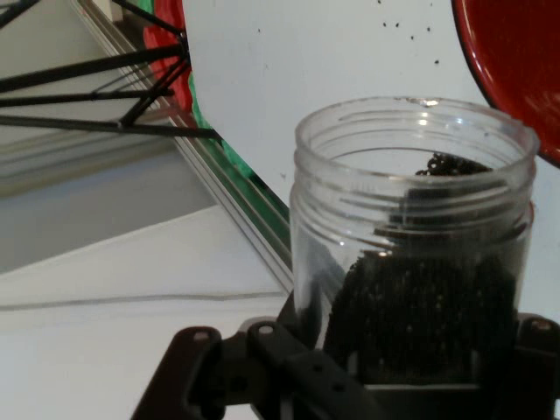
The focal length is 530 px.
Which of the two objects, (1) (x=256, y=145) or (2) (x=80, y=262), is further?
(2) (x=80, y=262)

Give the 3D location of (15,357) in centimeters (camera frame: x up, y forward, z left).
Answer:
(-20.3, 73.6, 36.4)

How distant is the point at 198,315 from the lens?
78.1 cm

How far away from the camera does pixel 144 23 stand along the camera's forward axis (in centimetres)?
163.5

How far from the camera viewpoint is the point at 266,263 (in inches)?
32.54

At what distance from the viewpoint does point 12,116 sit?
79.4cm

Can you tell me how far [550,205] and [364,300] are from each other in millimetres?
209

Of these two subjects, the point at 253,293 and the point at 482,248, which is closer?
the point at 482,248

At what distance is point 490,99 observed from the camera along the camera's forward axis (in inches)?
9.02

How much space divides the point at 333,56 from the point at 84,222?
676 millimetres

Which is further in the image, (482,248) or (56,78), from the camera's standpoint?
(56,78)

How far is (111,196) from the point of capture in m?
1.034

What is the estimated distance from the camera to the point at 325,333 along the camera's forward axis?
13.5cm

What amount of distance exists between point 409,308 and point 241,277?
2.383ft

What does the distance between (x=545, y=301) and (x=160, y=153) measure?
3.138 feet

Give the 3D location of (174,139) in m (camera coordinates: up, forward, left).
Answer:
(0.155, 1.157, 0.230)

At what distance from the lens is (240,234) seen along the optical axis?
91.4 cm

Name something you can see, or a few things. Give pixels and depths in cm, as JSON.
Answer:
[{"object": "jar", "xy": [411, 262], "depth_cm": 11.7}]
